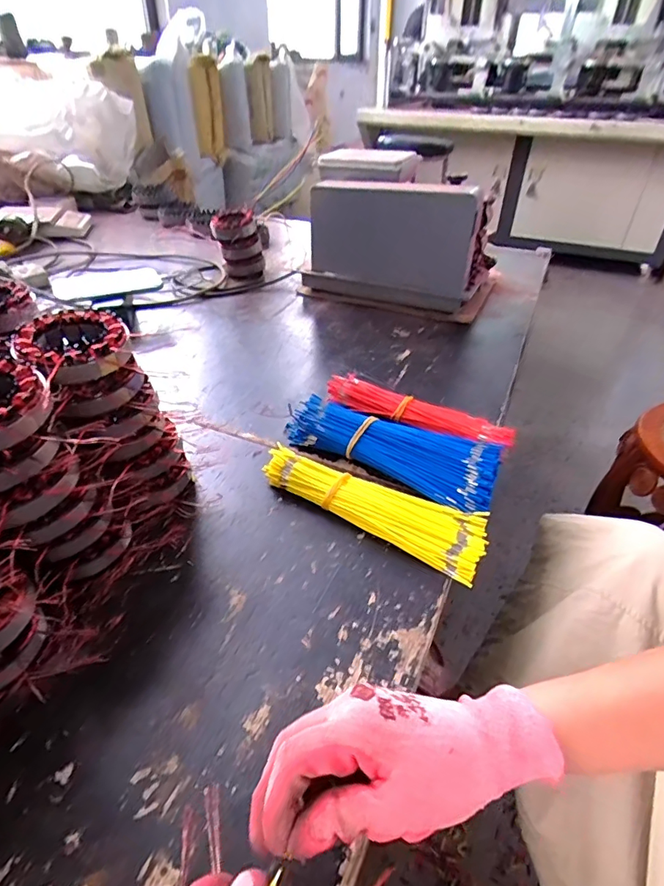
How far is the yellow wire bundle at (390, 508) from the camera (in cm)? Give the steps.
Edges: (265, 476), (487, 551)
Physical size: about 24.2 cm
Size in pixels = sqrt((487 - 265)^2 + (551 - 476)^2) = 234 px
Focal length: about 480 px
Depth = focal length * physical size / size in pixels = 480 * 24.2 / 234 = 49.6 cm
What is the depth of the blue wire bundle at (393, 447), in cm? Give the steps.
Edges: (285, 426), (494, 484)
Physical size: about 25.2 cm
Size in pixels = sqrt((494 - 285)^2 + (484 - 426)^2) = 217 px
Depth = focal length * physical size / size in pixels = 480 * 25.2 / 217 = 55.7 cm
